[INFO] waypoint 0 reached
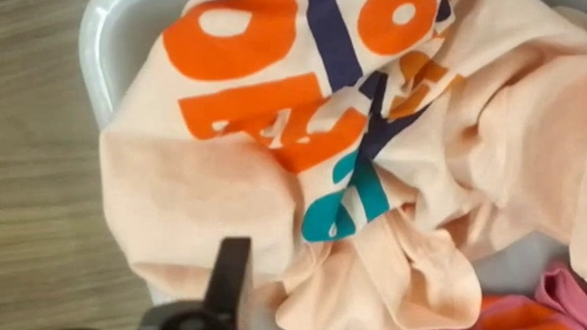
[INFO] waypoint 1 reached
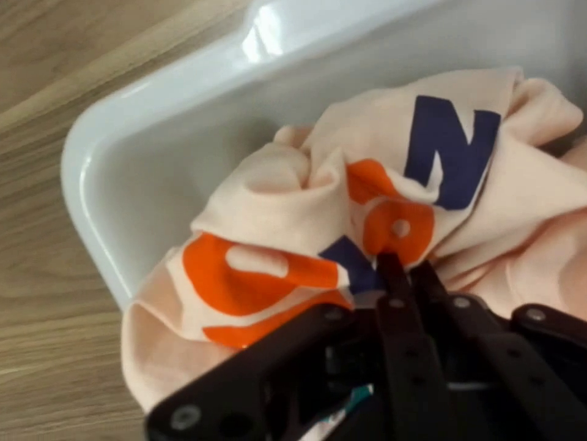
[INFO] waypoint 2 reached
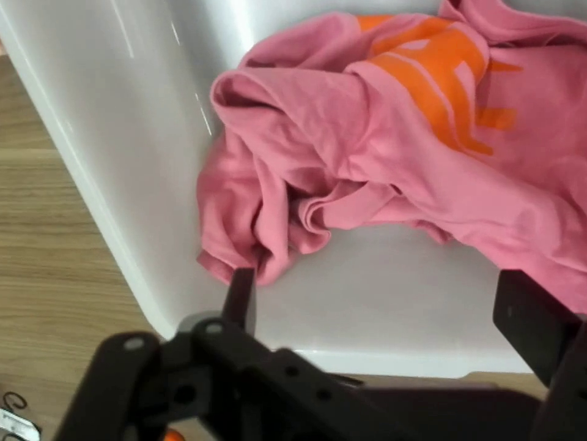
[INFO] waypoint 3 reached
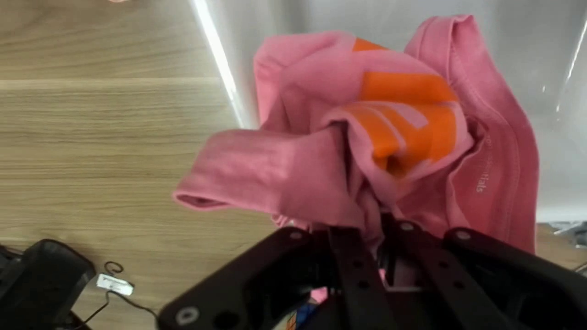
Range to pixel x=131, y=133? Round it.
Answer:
15in.
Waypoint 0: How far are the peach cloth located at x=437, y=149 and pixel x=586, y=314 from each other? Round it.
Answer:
6in.
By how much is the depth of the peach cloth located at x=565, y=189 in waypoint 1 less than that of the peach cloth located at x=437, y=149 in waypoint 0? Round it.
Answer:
5in.
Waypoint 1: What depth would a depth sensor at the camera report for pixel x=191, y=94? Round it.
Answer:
5in.
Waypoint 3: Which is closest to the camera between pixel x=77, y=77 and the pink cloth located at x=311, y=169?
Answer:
The pink cloth located at x=311, y=169.
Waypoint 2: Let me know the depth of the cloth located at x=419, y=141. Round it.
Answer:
8in.
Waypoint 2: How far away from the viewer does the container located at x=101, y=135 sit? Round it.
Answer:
8in.
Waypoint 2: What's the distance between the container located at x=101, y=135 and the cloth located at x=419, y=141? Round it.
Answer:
6in.
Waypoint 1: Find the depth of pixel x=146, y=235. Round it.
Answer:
7in.
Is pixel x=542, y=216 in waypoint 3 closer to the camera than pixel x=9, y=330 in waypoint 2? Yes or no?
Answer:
Yes.
